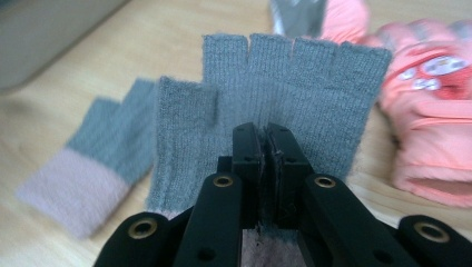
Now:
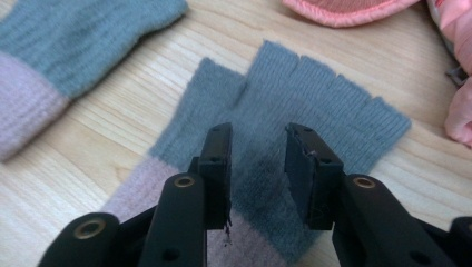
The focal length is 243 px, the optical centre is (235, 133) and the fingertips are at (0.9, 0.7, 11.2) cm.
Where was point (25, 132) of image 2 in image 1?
[106, 214]
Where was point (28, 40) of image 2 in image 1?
[99, 145]
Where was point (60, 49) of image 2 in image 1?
[123, 150]
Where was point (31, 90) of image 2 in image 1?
[108, 183]
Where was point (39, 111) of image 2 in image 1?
[114, 198]
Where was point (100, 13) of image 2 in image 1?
[145, 119]
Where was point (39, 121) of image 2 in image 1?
[114, 205]
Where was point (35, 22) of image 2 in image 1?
[101, 131]
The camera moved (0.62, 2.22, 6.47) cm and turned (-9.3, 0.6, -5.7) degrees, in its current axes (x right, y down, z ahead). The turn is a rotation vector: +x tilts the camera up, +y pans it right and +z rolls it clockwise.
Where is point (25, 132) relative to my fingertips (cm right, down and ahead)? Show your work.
Match in image 1: (106, 214)
Lens distortion: small
Corrected for the turn = (106, 214) rotated by (9.3, -0.6, 5.7) degrees = (102, 160)
Disparity in x = 102 - 25 = 77 px
Pixels from centre = 102 - 235 = -133 px
Depth = (focal length · move right - pixels from centre · move ahead) / disparity = (243 · 0.62 - (-133) · 6.47) / 77 = (150.66 - (-860.51)) / 77 = 1011.17 / 77 = 13.1 cm
Right of the camera ≈ -11.5 cm
Down from the camera ≈ 0.0 cm
Offset = (right, down, depth) - fingertips = (-11.5, 0.0, 13.1) - (0.9, 0.7, 11.2) = (-12.4, -0.7, 1.9) cm
Between the fingers? no
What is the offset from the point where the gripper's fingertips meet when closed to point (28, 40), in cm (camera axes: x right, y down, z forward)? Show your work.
Match in image 1: (99, 145)
Lens distortion: small
Corrected for the turn = (99, 145) rotated by (9.3, -0.6, 5.7) degrees = (96, 91)
Disparity in x = 96 - 28 = 68 px
Pixels from centre = 96 - 235 = -139 px
Depth = (focal length · move right - pixels from centre · move ahead) / disparity = (243 · 0.62 - (-139) · 6.47) / 68 = (150.66 - (-899.33)) / 68 = 1049.99 / 68 = 15.4 cm
Right of the camera ≈ -13.3 cm
Down from the camera ≈ -5.9 cm
Offset = (right, down, depth) - fingertips = (-13.3, -5.9, 15.4) - (0.9, 0.7, 11.2) = (-14.2, -6.6, 4.2) cm
Between the fingers? no
